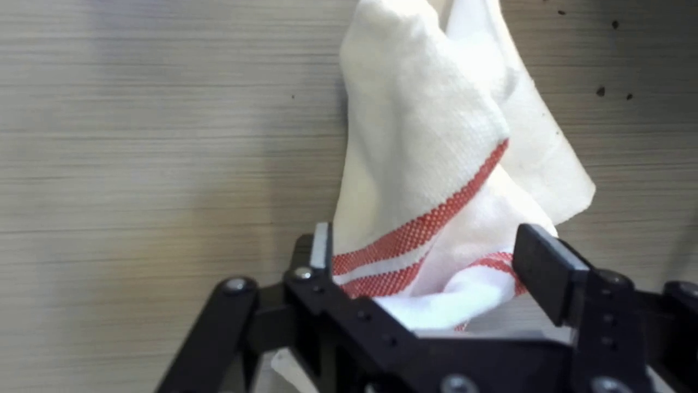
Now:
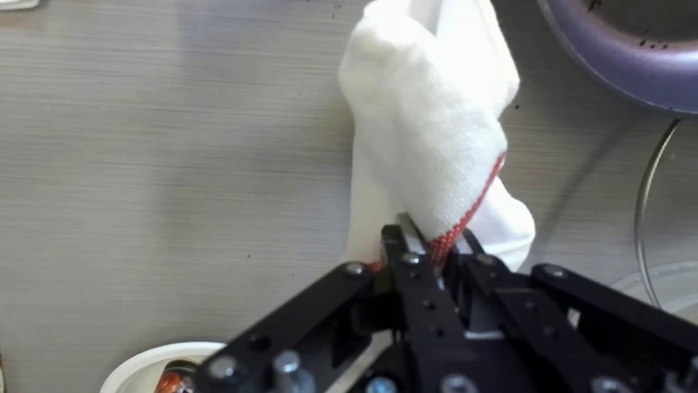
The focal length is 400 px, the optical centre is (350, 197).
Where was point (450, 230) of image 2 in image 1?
moved
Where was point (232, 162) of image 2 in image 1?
[186, 216]
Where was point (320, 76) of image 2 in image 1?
[322, 64]
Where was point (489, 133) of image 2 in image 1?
moved
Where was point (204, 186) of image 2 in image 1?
[144, 258]
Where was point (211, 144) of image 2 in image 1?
[150, 189]
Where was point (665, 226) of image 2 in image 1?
out of view
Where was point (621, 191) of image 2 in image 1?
out of view
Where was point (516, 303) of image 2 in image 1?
on the gripper
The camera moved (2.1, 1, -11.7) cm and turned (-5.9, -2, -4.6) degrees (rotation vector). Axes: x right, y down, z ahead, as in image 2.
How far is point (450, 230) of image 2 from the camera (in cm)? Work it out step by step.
Same point in image 1: it moved, so can't triangulate
Depth ~ 14.3 cm
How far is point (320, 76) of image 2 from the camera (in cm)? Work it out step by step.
Same point in image 1: (322, 64)
Lens distortion: small
Corrected for the turn = (322, 64) rotated by (5.9, 2, 4.6) degrees = (348, 15)
Parallax in y = 15 - 76 = -61 px
Pixels from centre = 15 - 197 = -182 px
Depth = (focal length * move down - pixels from centre * move ahead) / parallax = (400 * 1 - (-182) * (-11.7)) / (-61) = (400 - 2129.4) / (-61) = -1729.4 / (-61) = 28.4 cm
